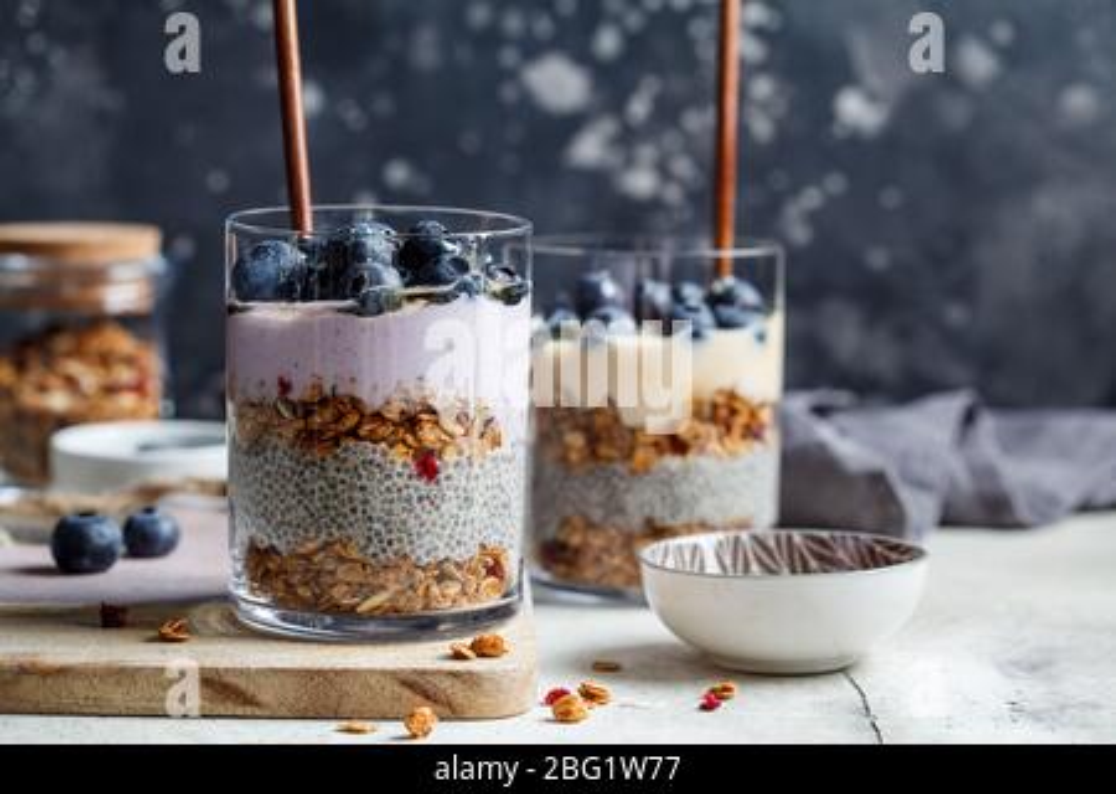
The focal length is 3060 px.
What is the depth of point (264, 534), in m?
0.78
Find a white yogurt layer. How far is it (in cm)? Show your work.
Position in the image: (385, 353)
Edge pixels: (229, 348), (529, 358)
Apparent size = sqrt((529 - 229)^2 + (358 - 348)^2) = 300 px
Actual size ≈ 7.5 cm
Depth = focal length * actual size / apparent size = 3060 * 7.5 / 300 = 76.5 cm
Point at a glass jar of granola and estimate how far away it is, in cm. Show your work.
Position in the image: (378, 420)
Edge pixels: (373, 633), (383, 207)
Apparent size = sqrt((383 - 373)^2 + (633 - 207)^2) = 426 px
Actual size ≈ 10.8 cm
Depth = focal length * actual size / apparent size = 3060 * 10.8 / 426 = 77.6 cm
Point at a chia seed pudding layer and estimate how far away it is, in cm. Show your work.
Position in the image: (375, 502)
Edge pixels: (231, 492), (522, 509)
Apparent size = sqrt((522 - 231)^2 + (509 - 492)^2) = 291 px
Actual size ≈ 7.4 cm
Depth = focal length * actual size / apparent size = 3060 * 7.4 / 291 = 77.8 cm
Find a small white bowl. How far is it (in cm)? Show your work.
Position in the image: (784, 596)
Edge pixels: (646, 594), (921, 594)
Apparent size = 921 - 646 = 275 px
Actual size ≈ 7.0 cm
Depth = focal length * actual size / apparent size = 3060 * 7.0 / 275 = 77.9 cm
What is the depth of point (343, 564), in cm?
77.3
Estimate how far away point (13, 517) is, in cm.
93.0
